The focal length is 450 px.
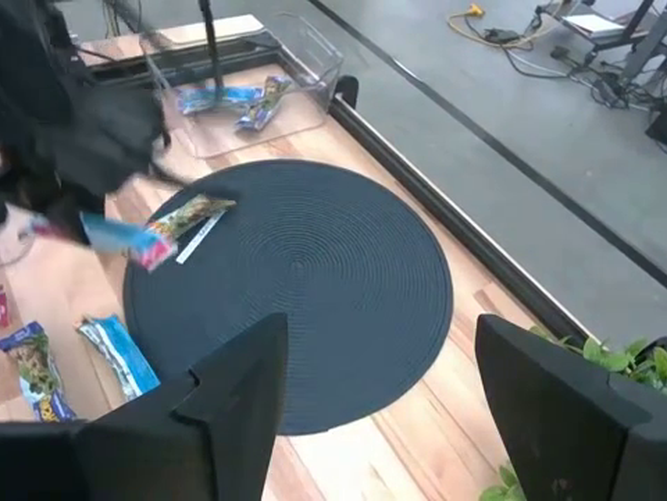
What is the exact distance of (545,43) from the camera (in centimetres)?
301.8

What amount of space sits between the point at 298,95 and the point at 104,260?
0.41 m

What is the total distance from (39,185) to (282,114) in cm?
46.8

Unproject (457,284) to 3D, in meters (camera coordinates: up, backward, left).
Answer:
(-0.043, -0.562, -0.156)

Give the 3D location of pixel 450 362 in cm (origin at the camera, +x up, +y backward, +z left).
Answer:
(-12.3, -49.5, -13.0)

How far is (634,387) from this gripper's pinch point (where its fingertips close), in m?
0.05

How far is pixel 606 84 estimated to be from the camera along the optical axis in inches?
106.53

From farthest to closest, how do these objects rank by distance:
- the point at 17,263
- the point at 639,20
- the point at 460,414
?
the point at 639,20
the point at 17,263
the point at 460,414

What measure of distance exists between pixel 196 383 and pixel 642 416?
6.3 centimetres

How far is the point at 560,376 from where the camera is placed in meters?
0.07

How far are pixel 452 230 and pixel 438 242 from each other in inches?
1.35

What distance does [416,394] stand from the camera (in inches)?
18.39

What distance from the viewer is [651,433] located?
55 millimetres

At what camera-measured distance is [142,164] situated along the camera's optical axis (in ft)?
0.99

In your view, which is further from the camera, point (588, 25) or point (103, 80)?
point (588, 25)

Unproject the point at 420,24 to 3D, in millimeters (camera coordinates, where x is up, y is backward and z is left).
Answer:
(1489, -2971, -574)

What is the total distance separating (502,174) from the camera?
2.08m

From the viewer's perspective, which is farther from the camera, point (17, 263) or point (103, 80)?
point (103, 80)

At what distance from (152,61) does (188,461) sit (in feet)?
2.70

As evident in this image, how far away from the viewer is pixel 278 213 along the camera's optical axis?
1.953 feet

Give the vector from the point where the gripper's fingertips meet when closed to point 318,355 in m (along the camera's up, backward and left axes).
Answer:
(-0.092, -0.370, 0.028)

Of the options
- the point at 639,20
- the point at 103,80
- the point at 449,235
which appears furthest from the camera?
the point at 639,20

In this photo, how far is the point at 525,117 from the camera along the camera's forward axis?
2.42 m

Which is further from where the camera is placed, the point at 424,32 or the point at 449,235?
the point at 424,32

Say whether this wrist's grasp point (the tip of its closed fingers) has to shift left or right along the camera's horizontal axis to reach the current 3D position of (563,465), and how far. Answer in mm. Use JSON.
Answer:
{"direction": "right", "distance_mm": 25}

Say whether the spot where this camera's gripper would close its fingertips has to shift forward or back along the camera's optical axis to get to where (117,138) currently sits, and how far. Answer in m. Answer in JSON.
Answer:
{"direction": "forward", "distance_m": 0.180}

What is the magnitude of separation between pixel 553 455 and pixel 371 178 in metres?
0.60
